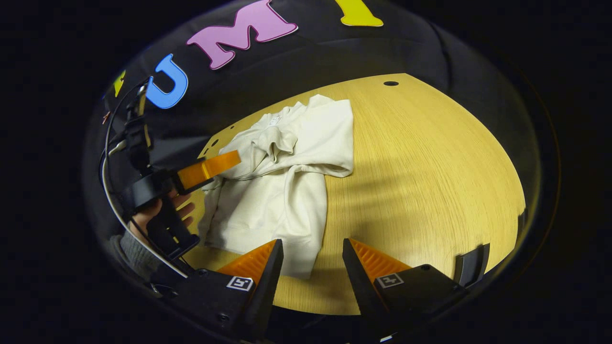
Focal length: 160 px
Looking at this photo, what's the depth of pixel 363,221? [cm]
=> Maybe 18.6 cm.
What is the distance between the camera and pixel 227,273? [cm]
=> Looks like 7.7 cm.
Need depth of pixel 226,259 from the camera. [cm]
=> Approximately 23.5 cm.
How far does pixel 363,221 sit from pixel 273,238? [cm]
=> approx 13.6 cm
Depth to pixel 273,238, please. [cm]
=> Around 21.5 cm.
